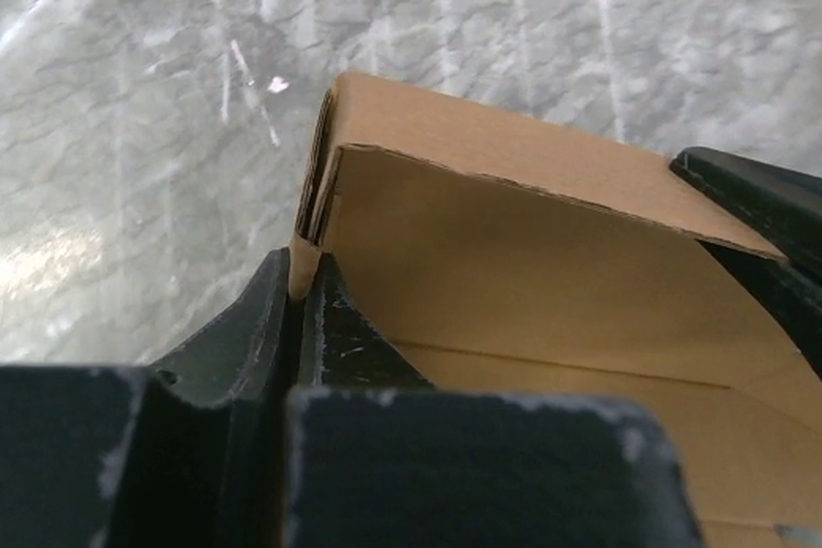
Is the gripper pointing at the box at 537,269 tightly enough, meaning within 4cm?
no

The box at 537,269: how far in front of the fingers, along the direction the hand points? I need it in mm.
Approx. 15mm.

